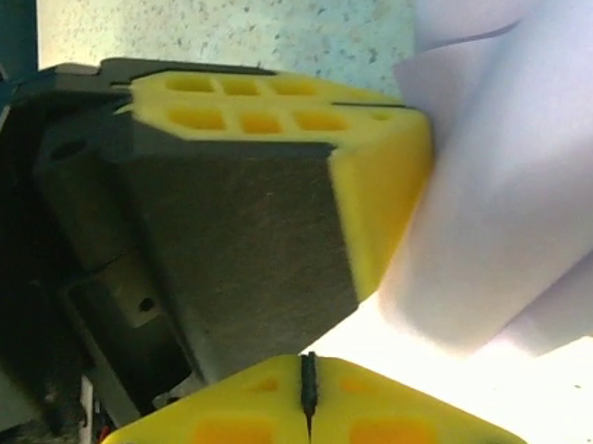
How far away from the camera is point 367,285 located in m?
0.107

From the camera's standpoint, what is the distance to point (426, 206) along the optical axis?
0.106 meters

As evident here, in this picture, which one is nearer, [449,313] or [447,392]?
[449,313]

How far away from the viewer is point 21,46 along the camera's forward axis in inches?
22.12

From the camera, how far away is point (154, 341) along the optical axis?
4.30 inches

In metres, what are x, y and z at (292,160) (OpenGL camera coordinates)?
(-0.001, 0.010, -0.088)

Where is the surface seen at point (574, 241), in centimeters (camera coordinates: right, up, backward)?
(4.2, -0.3, -8.1)

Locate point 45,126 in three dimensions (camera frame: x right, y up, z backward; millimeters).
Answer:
(-46, 18, -100)

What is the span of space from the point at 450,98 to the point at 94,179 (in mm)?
74

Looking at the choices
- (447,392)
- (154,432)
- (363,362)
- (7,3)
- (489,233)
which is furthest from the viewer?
(7,3)

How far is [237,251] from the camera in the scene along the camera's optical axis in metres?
0.094

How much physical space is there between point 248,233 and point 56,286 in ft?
0.109

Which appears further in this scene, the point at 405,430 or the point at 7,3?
the point at 7,3

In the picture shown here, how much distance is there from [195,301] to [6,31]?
576 millimetres

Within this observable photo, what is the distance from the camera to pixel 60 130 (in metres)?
0.094

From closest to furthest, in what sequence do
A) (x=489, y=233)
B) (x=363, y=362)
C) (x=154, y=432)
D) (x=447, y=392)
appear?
1. (x=154, y=432)
2. (x=489, y=233)
3. (x=447, y=392)
4. (x=363, y=362)

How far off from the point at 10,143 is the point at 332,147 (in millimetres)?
54

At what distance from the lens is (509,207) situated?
82 millimetres

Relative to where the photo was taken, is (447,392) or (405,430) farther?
(447,392)

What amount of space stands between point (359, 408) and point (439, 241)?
38mm

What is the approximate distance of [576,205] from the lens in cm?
7.6

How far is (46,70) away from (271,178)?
56mm

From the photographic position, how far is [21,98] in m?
0.099
